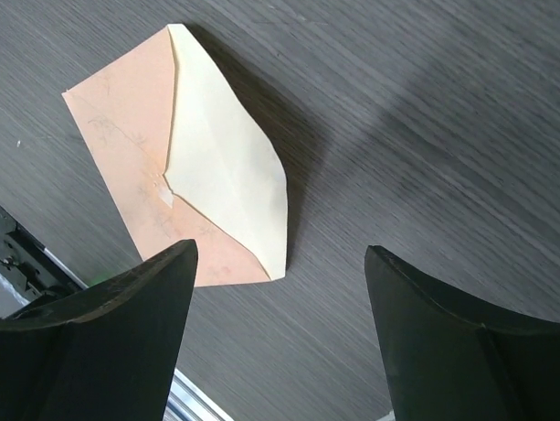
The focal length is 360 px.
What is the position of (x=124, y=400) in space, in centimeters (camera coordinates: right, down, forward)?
(-3.8, 4.7, 8.7)

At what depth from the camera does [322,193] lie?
7.79 inches

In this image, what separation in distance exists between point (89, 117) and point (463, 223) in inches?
9.73

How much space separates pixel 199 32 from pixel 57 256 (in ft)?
0.898

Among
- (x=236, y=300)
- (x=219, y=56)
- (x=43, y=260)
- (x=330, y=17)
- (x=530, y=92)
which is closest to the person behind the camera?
(x=530, y=92)

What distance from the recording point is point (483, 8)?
0.444ft

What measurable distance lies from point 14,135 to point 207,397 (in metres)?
0.286

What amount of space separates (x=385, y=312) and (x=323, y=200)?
89 millimetres

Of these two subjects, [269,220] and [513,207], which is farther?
[269,220]

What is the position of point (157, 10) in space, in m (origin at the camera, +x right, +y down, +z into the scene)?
(-0.068, -0.110, 0.197)

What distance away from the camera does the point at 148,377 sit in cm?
10.2

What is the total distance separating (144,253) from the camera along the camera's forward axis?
0.938 feet

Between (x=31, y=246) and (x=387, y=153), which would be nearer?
(x=387, y=153)

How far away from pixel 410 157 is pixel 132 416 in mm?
149

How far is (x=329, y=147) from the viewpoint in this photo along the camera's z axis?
0.185 meters

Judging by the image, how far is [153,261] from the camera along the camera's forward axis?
0.400 feet

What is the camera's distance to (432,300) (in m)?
0.087

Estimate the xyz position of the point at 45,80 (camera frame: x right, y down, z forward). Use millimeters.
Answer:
(-169, -93, 258)

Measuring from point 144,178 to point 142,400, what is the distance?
18.0 centimetres

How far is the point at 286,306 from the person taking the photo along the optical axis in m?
0.243

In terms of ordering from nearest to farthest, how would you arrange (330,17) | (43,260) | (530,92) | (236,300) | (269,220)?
(530,92)
(330,17)
(269,220)
(236,300)
(43,260)

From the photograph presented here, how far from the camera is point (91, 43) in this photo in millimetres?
226

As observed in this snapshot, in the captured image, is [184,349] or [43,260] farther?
[43,260]
